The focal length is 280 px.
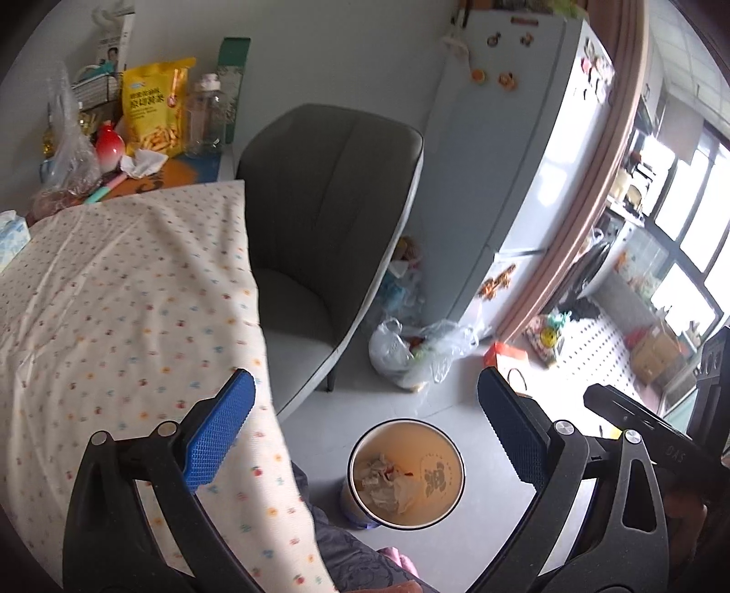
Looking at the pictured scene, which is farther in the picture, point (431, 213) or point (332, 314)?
point (431, 213)

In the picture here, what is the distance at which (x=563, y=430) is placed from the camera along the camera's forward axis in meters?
0.061

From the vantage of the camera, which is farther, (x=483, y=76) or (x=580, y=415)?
(x=580, y=415)

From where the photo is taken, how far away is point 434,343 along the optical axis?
3.266 ft

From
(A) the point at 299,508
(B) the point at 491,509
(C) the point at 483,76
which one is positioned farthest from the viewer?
(B) the point at 491,509

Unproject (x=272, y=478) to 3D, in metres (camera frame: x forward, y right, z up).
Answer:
(0.161, -0.066, -0.133)

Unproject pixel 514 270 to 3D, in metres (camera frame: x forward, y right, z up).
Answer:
(0.963, 0.573, 0.082)

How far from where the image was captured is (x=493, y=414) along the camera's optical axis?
0.093m

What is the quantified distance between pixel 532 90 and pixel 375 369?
1119mm

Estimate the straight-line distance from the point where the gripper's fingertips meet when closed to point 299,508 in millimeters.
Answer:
138

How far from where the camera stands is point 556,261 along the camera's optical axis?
0.997m

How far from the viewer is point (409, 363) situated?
98.3cm

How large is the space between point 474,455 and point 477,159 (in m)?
1.075

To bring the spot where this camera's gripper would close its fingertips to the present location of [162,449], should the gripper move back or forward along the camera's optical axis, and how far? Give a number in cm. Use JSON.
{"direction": "back", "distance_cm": 7.7}

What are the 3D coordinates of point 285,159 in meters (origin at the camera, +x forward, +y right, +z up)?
(0.612, -0.192, 0.324)

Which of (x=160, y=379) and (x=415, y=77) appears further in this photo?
(x=415, y=77)

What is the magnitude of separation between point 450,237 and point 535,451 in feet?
3.315

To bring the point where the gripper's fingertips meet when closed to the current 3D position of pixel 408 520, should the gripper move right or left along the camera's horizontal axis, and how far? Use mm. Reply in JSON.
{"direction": "right", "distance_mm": 96}

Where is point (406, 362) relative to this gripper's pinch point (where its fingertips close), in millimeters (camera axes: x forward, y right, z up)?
(851, 150, -217)

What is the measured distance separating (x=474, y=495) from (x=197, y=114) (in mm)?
1476

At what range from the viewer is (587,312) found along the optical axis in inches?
70.87

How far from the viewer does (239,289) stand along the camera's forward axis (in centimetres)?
28.1

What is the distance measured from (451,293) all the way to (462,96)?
74.3cm

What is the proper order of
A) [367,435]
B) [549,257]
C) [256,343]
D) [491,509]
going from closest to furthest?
[256,343] < [367,435] < [491,509] < [549,257]

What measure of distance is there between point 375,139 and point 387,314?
0.665 m

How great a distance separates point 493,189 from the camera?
30.88 inches

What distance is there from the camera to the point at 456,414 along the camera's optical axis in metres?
1.016
